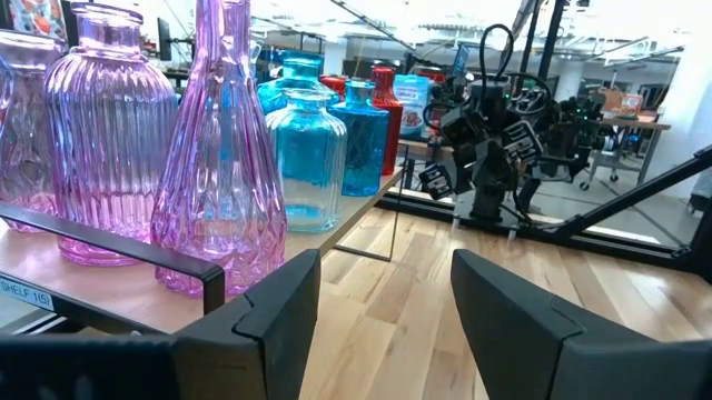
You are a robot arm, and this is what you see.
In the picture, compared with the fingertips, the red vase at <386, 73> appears higher.
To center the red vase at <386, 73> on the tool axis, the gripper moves 22 millimetres right and 54 millimetres up.
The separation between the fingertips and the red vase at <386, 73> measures 357 millimetres.
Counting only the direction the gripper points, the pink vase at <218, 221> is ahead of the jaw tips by 60 millimetres.
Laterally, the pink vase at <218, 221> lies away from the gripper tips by 76 millimetres left.
